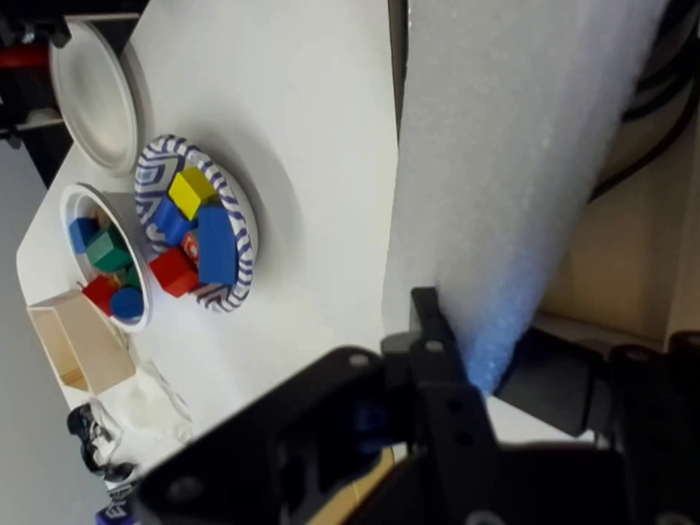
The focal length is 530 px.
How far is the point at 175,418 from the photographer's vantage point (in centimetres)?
70.7

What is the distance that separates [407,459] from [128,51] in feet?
1.545

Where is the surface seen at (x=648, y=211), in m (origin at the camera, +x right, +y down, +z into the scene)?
(0.124, -0.021, 0.222)

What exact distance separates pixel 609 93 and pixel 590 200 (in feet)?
0.457

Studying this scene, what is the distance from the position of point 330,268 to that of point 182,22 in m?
0.216

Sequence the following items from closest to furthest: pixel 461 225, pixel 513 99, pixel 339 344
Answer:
pixel 513 99, pixel 461 225, pixel 339 344

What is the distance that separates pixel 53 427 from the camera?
1465mm

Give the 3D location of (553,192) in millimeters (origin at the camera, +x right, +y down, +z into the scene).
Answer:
(44, -15, 116)

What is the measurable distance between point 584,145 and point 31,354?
1.644m

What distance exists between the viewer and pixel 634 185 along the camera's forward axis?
0.222 meters

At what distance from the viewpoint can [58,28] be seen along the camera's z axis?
385 mm

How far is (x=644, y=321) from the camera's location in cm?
23.9

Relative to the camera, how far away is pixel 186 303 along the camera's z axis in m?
0.564

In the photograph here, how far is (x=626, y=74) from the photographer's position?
0.104 meters

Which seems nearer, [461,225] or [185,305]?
[461,225]

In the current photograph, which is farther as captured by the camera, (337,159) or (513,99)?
(337,159)

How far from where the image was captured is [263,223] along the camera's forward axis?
423 mm

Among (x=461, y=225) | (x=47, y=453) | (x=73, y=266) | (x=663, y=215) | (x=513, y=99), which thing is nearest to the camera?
(x=513, y=99)

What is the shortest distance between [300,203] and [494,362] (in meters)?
0.272

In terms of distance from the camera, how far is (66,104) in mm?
554

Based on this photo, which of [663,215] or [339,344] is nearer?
[663,215]

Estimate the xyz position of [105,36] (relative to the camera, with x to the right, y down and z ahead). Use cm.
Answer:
(-21.3, -19.7, 46.7)

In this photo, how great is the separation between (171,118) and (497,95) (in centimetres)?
38.8
